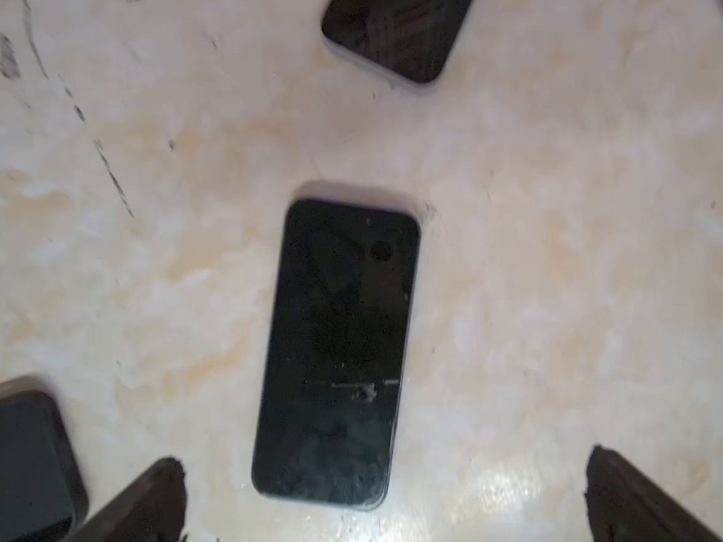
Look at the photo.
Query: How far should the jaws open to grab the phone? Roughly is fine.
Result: 7 cm
